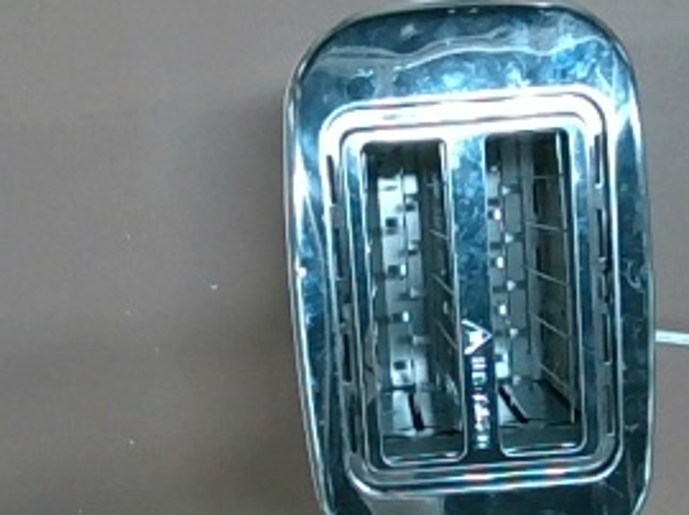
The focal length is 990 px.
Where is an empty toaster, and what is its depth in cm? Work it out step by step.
Location: (475, 314)
Edges: (293, 299), (652, 274)
Apparent size = sqrt((652 - 293)^2 + (299 - 274)^2) = 360 px
Physical size: about 15.5 cm
Depth = focal length * physical size / apparent size = 990 * 15.5 / 360 = 42.6 cm
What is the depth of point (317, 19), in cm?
58.3
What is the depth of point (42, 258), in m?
0.60
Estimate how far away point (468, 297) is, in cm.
42.4
